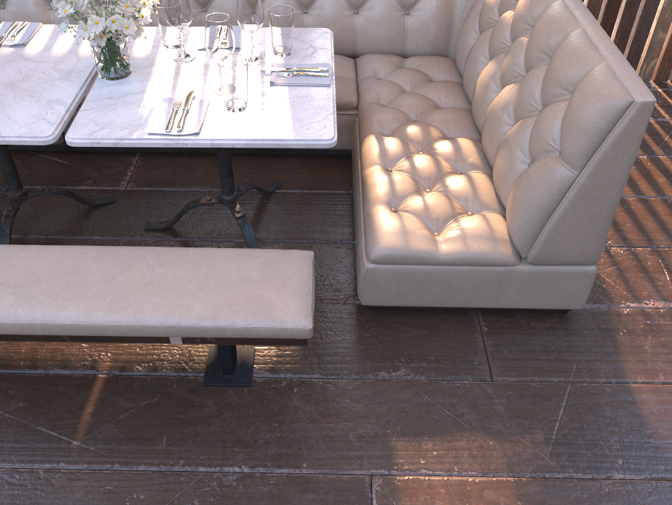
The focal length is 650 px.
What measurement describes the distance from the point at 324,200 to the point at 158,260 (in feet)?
3.33

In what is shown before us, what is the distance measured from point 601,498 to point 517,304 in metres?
0.65

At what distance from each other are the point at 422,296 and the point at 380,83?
1.12m

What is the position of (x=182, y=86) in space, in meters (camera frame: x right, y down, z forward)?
(-0.50, -0.54, 2.10)

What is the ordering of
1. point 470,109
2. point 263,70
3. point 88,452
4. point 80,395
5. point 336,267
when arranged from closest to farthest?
point 88,452 → point 80,395 → point 263,70 → point 336,267 → point 470,109

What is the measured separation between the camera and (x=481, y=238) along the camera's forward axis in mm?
2130

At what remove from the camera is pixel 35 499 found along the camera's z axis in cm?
177

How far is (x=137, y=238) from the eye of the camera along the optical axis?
2.55 m

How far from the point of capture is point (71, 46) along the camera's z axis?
7.53 feet

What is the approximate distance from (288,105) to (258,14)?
0.34m

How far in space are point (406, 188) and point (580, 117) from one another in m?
0.67

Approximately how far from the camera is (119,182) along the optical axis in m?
2.81

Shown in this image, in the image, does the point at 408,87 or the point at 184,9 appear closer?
the point at 184,9

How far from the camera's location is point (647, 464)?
6.24 feet

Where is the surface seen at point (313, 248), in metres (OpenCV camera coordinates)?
(-0.09, -0.02, 2.53)

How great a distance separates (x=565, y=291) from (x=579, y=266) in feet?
0.36

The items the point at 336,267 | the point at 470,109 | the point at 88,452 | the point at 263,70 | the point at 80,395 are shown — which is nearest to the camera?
the point at 88,452

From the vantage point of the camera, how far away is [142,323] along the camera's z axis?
1735mm

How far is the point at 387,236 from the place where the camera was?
6.94 feet

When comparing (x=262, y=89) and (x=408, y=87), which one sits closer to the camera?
(x=262, y=89)

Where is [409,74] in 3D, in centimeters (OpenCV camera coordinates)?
(33, -80, 293)

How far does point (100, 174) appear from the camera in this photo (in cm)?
285

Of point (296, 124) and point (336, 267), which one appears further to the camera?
point (336, 267)
